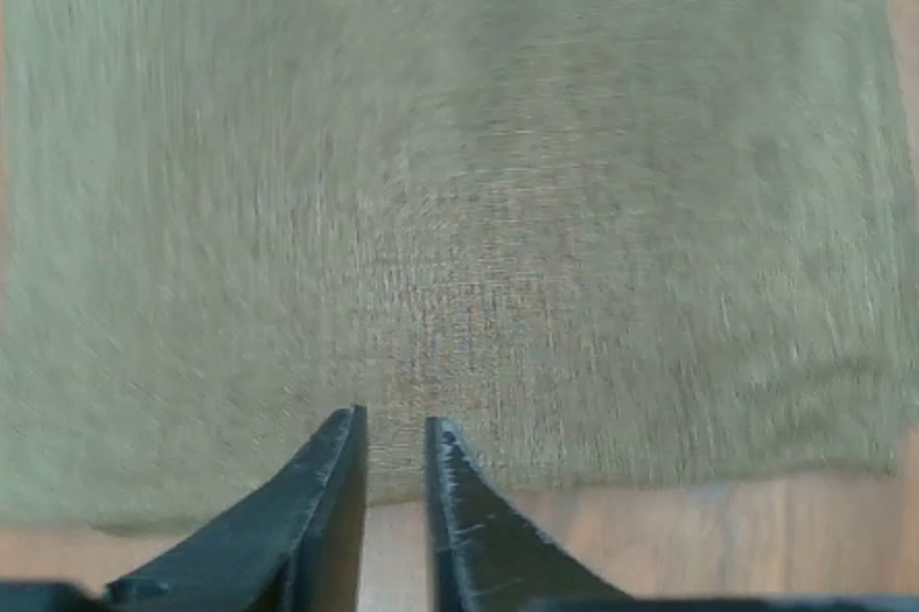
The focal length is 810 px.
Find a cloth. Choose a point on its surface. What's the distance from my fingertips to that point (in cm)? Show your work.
Where the fingertips would meet: at (393, 433), depth ≈ 14.8 cm
Cloth: at (478, 110), depth ≈ 22.7 cm
Forward = object depth - fingertip depth = 22.7 - 14.8 = 7.9 cm
Right of the fingertips ≈ 1.9 cm
Down from the fingertips ≈ -7.7 cm
Distance = √(forward² + right² + down²) = √(7.9² + 1.9² + (-7.7)²) = 11.2 cm
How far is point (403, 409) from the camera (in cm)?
22.6
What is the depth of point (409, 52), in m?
0.229
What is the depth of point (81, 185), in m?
0.235
